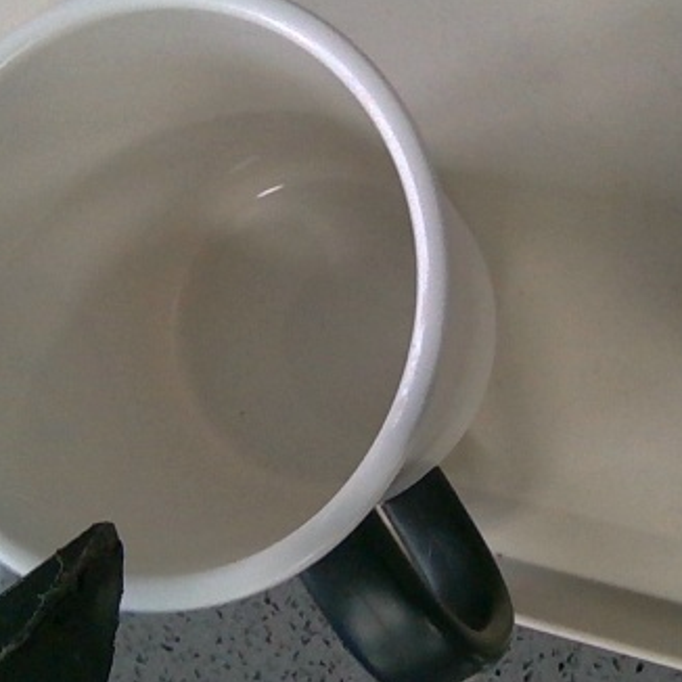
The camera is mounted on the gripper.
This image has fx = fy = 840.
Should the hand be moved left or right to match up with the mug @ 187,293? Left.
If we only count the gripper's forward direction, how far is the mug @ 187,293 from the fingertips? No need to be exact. ~0.12 meters.
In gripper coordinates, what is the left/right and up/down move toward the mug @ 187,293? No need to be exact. 0.06 meters to the left and 0.02 meters down.
